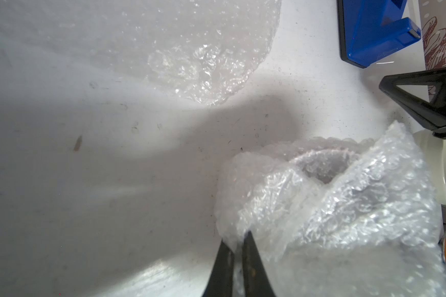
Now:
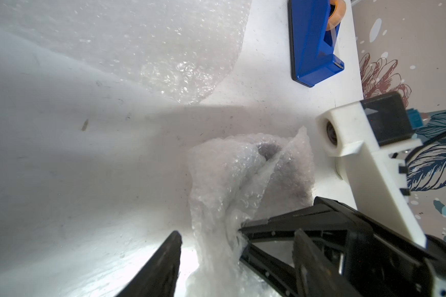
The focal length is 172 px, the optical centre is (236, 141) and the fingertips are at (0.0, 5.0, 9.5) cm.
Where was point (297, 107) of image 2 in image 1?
[348, 95]
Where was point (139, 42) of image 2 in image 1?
[142, 22]
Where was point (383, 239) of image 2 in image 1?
out of view
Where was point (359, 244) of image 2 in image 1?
out of view
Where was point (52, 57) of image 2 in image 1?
[27, 53]
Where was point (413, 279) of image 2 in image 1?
out of view
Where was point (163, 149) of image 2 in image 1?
[182, 166]
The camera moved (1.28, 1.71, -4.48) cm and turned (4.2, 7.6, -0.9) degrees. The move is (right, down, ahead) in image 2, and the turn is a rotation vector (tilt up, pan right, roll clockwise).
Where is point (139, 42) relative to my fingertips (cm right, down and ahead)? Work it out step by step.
In image 1: (142, 22)
Lens distortion: small
With the camera's turn undone = (142, 22) rotated by (-4.2, -7.6, 0.9) degrees = (117, 29)
Parallax in x = 117 - 139 = -22 px
Pixels from centre = 117 - 236 = -119 px
Depth = (focal length × move right - pixels from centre × move ahead) / parallax = (172 × 1.28 - (-119) × (-4.48)) / (-22) = (220.16 - 533.12) / (-22) = -312.96 / (-22) = 14.2 cm
Right of the camera ≈ -8.0 cm
Down from the camera ≈ -7.6 cm
Offset = (right, down, depth) - fingertips = (-8.0, -7.6, 14.2) - (0.0, 5.0, 9.5) = (-8.0, -12.6, 4.7) cm
Between the fingers? no
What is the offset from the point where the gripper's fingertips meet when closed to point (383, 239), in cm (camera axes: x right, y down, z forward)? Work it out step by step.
In image 1: out of view, so can't triangulate
Depth by eye ≈ 10.4 cm
Right of the camera ≈ 8.9 cm
Down from the camera ≈ 5.6 cm
Offset = (right, down, depth) - fingertips = (8.9, 5.6, 10.4) - (0.0, 5.0, 9.5) = (8.9, 0.6, 0.9) cm
Between the fingers? no
